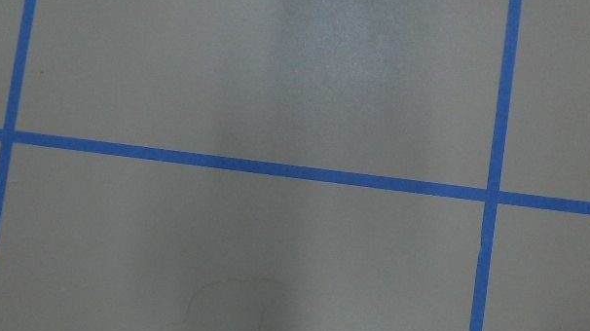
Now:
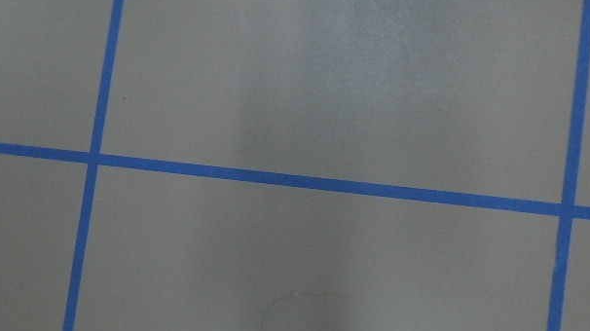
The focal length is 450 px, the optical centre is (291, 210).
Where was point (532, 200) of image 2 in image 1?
[459, 185]
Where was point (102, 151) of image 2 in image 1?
[17, 128]
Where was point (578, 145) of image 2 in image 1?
[504, 132]
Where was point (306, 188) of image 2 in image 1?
[235, 171]
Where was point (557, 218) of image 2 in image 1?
[482, 203]
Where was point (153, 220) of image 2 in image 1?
[72, 203]
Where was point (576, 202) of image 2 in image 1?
[501, 188]
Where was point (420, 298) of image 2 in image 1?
[348, 283]
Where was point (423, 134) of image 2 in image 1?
[354, 118]
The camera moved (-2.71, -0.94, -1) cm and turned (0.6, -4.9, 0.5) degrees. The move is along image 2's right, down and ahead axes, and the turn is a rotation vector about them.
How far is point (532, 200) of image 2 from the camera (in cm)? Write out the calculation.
In image 1: (459, 185)
Lens distortion: small
With the camera's turn undone = (459, 185) rotated by (-0.6, 4.9, -0.5) degrees = (504, 187)
Shift in x = 504 - 532 = -28 px
Pixels from centre = 504 - 291 = 213 px
Depth = (focal length * move right - pixels from centre * move ahead) / shift = (450 * (-2.71) - 213 * (-1)) / (-28) = (-1219.5 - (-213)) / (-28) = -1006.5 / (-28) = 35.9 cm
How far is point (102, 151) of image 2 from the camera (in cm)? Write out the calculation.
In image 1: (17, 128)
Lens distortion: small
With the camera's turn undone = (17, 128) rotated by (-0.6, 4.9, -0.5) degrees = (67, 139)
Shift in x = 67 - 102 = -35 px
Pixels from centre = 67 - 291 = -224 px
Depth = (focal length * move right - pixels from centre * move ahead) / shift = (450 * (-2.71) - (-224) * (-1)) / (-35) = (-1219.5 - 224) / (-35) = -1443.5 / (-35) = 41.2 cm
